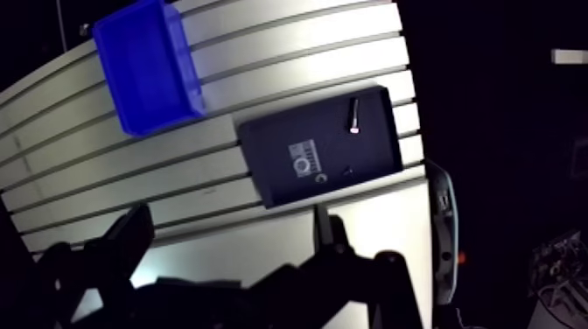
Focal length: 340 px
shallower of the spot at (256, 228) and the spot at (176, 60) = The spot at (176, 60).
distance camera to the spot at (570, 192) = 163 cm.
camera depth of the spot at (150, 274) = 55 cm.
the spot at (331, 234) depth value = 14 cm.
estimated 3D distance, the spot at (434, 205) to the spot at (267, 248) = 28 cm.
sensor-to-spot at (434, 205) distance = 52 cm.
